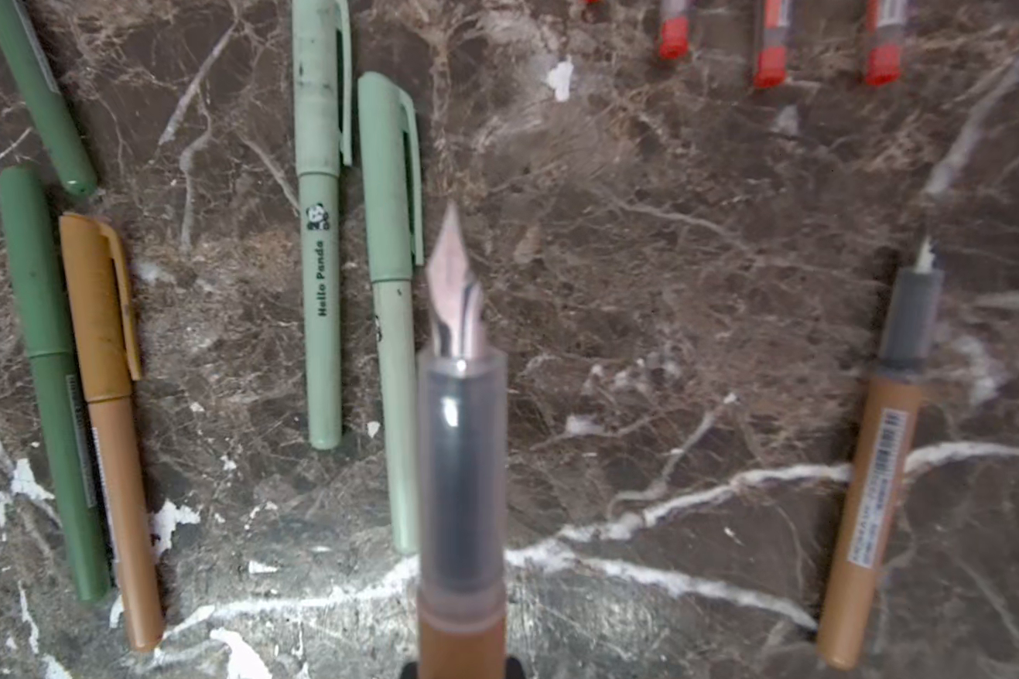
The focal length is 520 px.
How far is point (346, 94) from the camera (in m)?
0.162
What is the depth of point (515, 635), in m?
0.170
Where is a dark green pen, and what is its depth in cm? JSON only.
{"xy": [28, 222], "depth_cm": 17.0}
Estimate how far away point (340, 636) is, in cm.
17.6
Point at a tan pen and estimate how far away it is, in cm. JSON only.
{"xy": [94, 264], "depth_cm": 17.0}
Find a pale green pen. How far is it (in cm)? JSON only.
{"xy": [322, 15], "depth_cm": 15.7}
